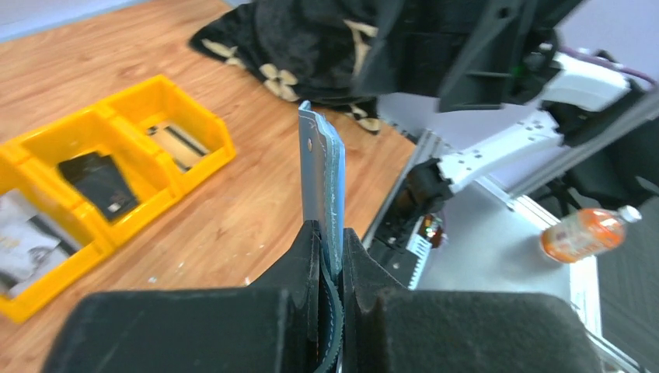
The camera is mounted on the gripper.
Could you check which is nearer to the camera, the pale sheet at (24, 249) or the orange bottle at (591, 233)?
pale sheet

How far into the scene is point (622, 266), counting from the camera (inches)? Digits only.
96.9

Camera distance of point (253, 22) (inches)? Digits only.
28.4

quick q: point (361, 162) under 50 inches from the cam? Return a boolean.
true

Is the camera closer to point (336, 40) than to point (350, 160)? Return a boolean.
true

